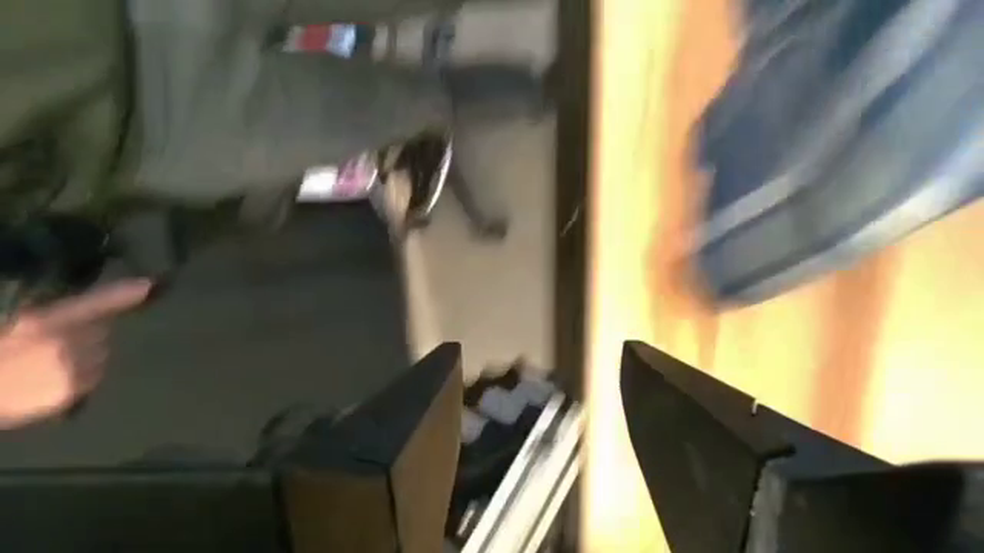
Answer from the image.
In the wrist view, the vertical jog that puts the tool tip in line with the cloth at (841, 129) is 1.8 inches up.
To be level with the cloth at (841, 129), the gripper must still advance 1.6 inches.
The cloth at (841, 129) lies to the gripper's right.
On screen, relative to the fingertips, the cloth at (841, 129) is higher.
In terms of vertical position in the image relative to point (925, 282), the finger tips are further down.
